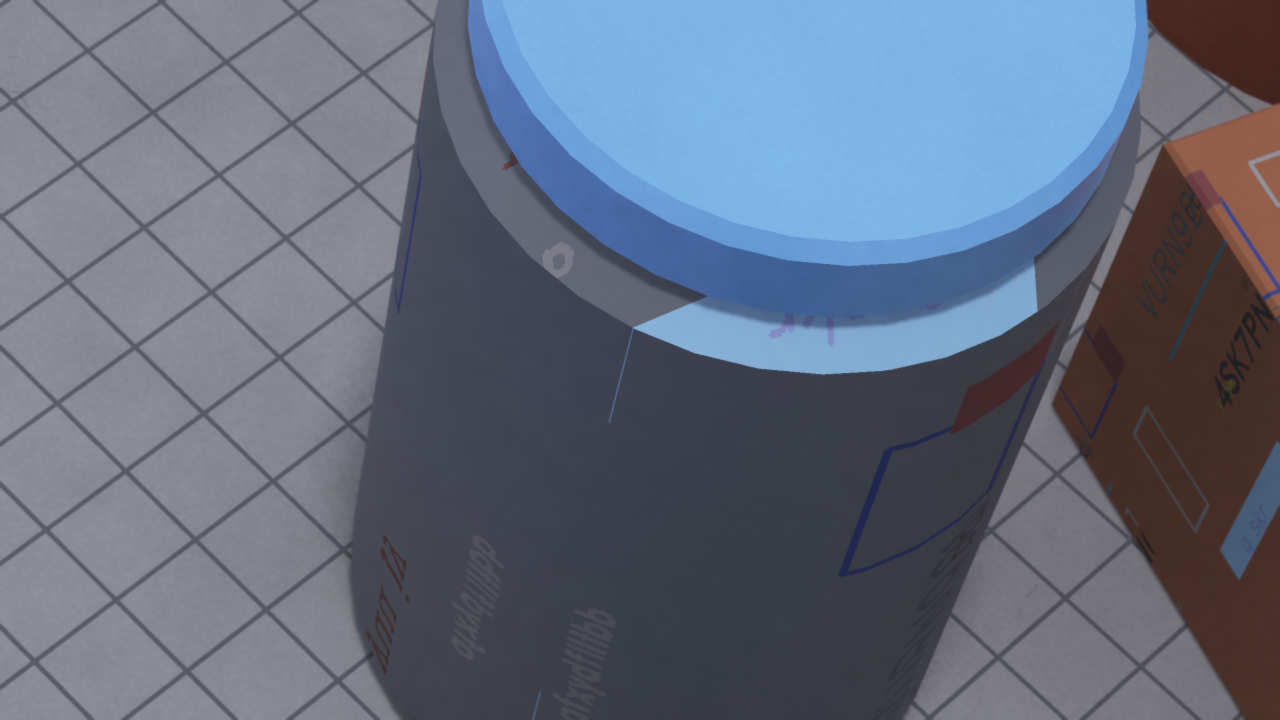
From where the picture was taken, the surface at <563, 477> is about 519mm away.
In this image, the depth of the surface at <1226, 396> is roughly 593mm.
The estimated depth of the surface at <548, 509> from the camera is 527mm.
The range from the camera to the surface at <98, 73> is 656mm.
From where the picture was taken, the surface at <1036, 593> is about 628mm away.
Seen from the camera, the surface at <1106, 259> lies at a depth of 664mm.
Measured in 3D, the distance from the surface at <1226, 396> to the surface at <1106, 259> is 74mm.
